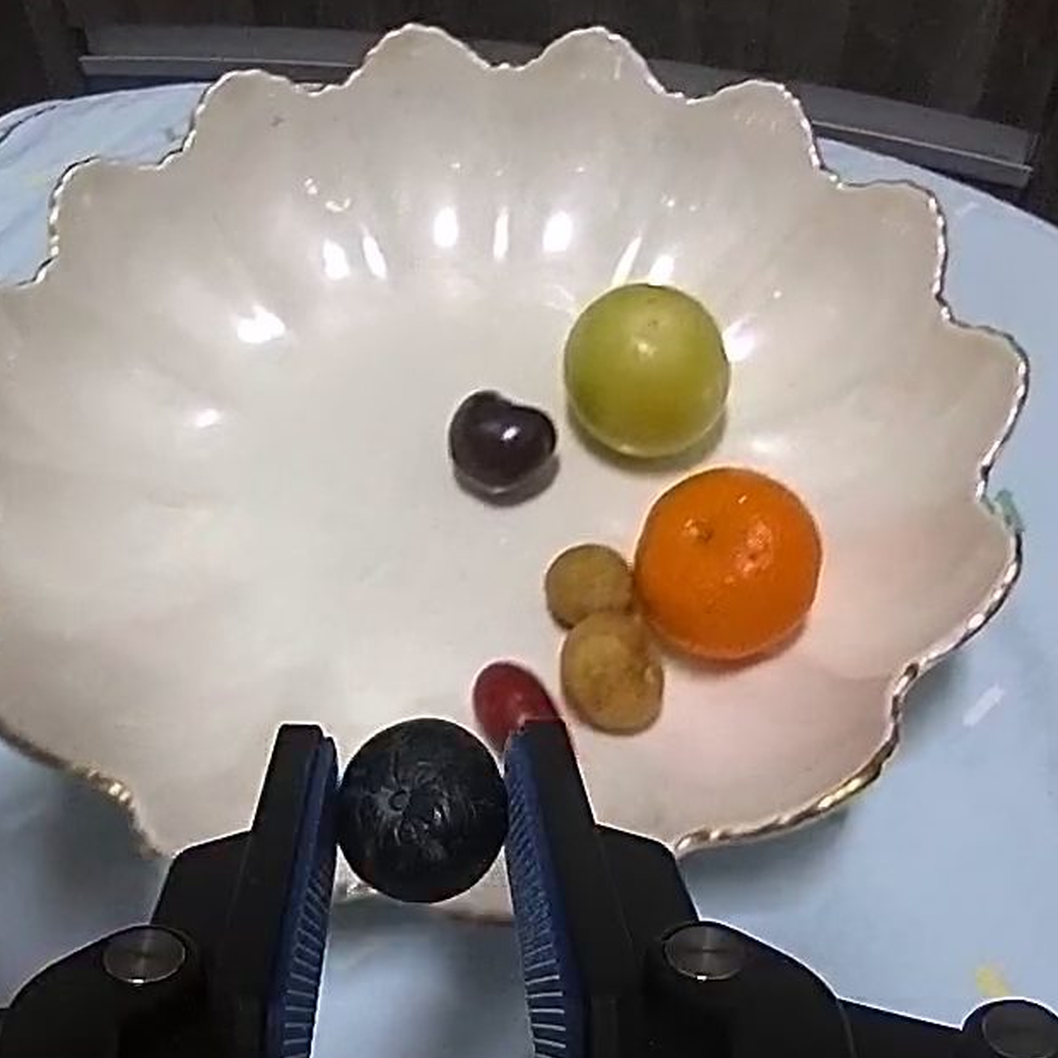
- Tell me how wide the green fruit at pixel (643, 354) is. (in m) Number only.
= 0.046
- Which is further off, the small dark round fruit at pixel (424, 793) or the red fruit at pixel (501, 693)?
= red fruit
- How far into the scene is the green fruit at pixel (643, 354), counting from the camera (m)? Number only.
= 0.278
